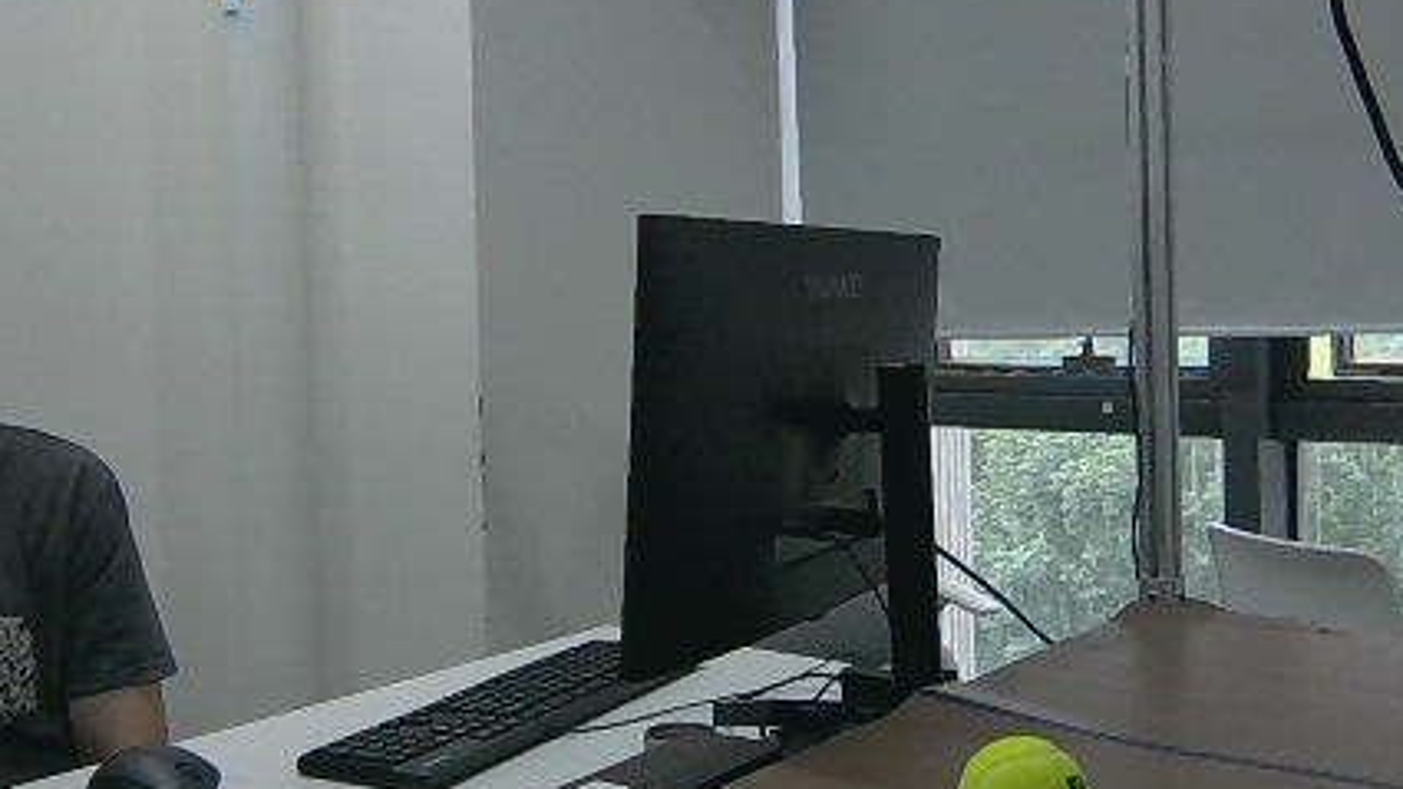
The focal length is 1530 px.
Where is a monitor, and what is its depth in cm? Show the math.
Position in the image: (787, 338)
Opposite edges: (781, 633), (797, 224)
Span in pixels = √((797 - 781)² + (633 - 224)²) = 409 px
Real span ≈ 32.1 cm
Depth = focal length · real span / span in pixels = 1530 · 32.1 / 409 = 120.1 cm
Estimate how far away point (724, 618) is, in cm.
113.0
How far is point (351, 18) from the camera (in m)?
2.510
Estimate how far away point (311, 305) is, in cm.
258.9
